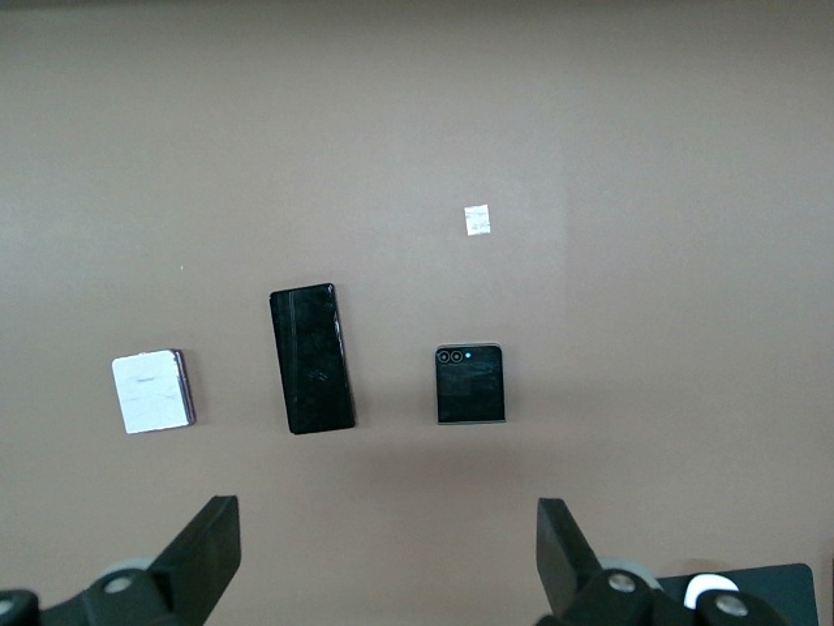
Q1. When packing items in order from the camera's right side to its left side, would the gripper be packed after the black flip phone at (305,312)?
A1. No

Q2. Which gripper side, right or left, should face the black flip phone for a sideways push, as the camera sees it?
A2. Left

